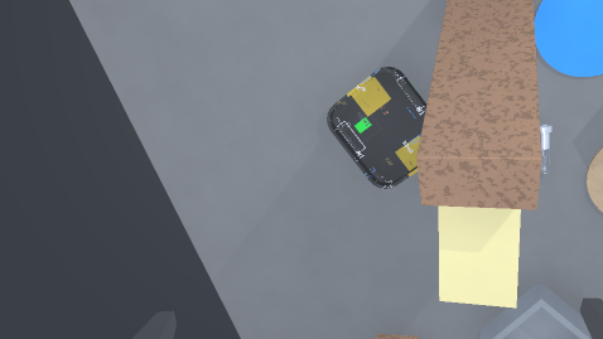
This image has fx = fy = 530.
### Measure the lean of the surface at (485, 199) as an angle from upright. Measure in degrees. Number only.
66

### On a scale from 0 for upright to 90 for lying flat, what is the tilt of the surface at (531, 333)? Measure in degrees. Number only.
90

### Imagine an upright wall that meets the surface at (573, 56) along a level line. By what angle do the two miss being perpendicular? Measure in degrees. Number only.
0

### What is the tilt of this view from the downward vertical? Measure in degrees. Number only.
27

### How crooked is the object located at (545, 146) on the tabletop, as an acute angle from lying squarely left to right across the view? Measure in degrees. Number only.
82

